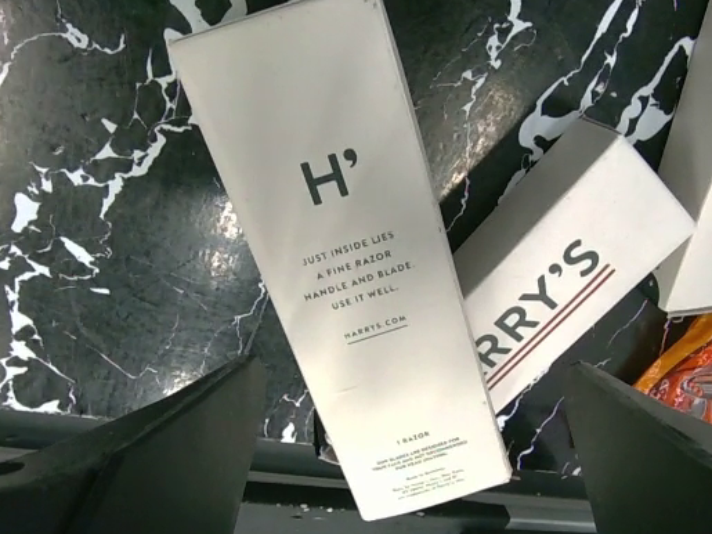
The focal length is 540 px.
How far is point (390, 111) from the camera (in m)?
0.15
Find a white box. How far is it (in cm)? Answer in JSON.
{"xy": [592, 219], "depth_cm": 19.8}
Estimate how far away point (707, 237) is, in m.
0.22
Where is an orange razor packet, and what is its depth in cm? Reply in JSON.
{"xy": [693, 378], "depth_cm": 28.8}
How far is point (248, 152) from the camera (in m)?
0.15
